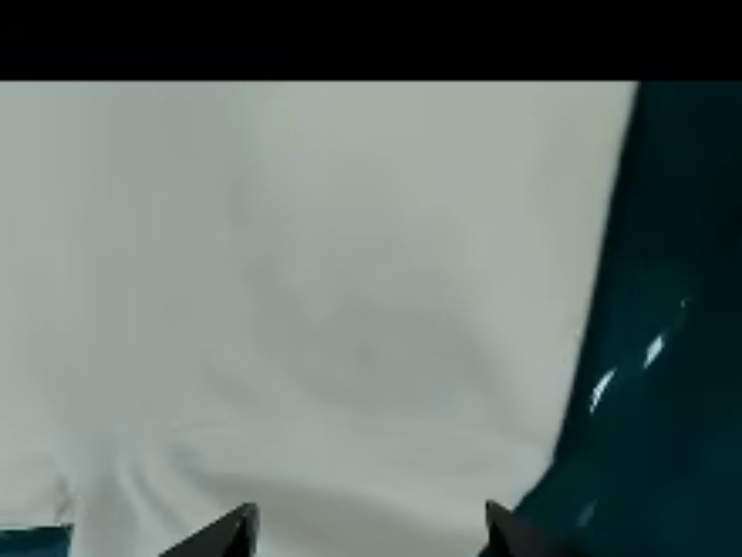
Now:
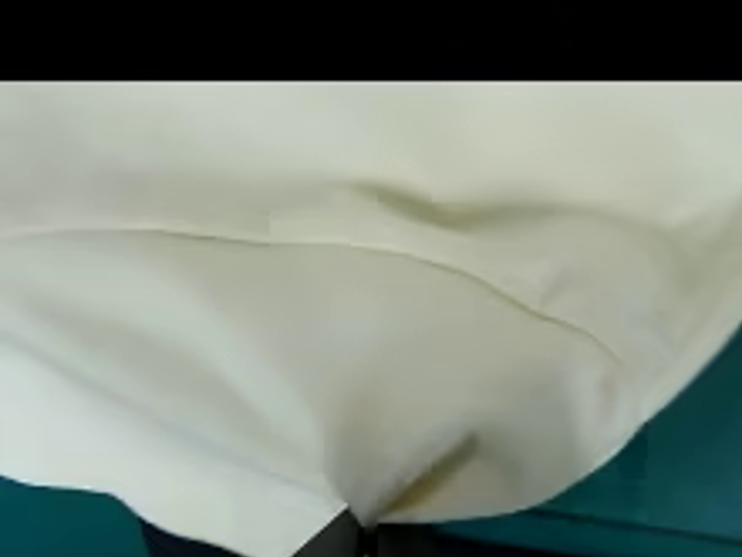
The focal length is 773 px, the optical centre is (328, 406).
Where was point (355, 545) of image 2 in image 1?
on the gripper
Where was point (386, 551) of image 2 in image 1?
on the gripper
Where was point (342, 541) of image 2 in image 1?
on the gripper
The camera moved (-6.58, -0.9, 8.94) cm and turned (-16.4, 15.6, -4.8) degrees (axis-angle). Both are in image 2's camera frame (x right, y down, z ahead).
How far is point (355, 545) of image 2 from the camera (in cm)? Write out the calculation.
Same point in image 1: it moves with the camera, so can't triangulate
Estimated depth ≈ 14.3 cm
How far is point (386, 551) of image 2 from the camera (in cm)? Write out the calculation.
Same point in image 1: it moves with the camera, so can't triangulate
Estimated depth ≈ 13.9 cm
